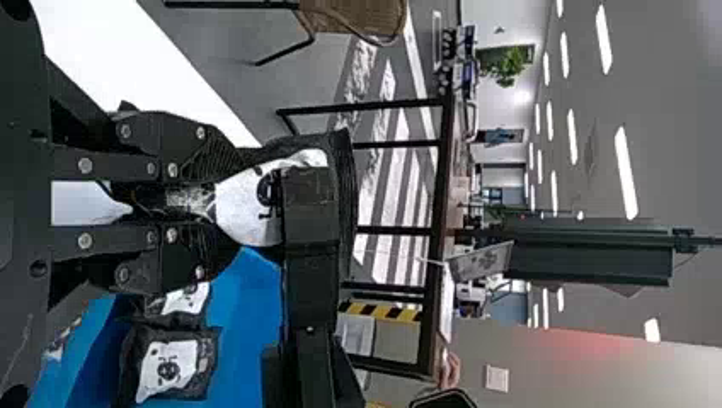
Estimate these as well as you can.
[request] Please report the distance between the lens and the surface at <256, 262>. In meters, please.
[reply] 0.50
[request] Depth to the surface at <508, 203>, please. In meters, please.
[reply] 8.47
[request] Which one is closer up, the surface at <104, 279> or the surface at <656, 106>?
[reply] surface at <104, 279>
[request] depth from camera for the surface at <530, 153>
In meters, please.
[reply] 8.61
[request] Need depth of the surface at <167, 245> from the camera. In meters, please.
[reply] 0.15
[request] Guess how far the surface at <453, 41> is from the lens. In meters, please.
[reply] 7.90
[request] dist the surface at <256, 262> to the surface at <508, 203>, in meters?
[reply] 8.72
